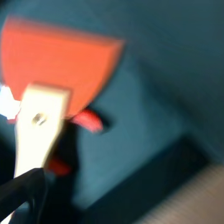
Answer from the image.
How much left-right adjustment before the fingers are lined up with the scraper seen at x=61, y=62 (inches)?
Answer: Maybe 2.7 in to the left.
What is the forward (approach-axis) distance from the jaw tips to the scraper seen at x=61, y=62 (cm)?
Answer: About 10.2 cm, forward only.
